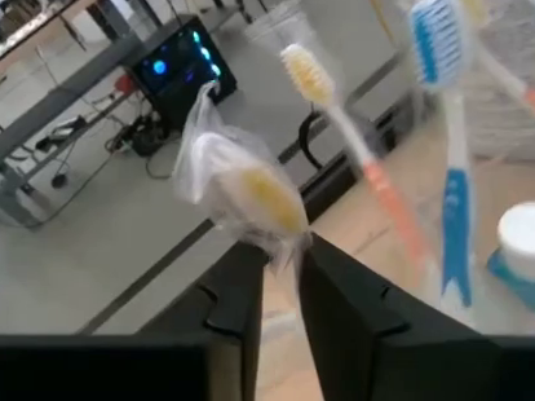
fingertip approach distance the blue-bristled toothbrush at column 442, row 47 (centimeters) ... 5.2
the blue-bristled toothbrush at column 442, row 47 offset left or right of the jaws (centimeters; positive means right) ... +6.0
the blue-bristled toothbrush at column 442, row 47 above/below tool axis (wrist cam) (centimeters; count down as positive) ... -4.7
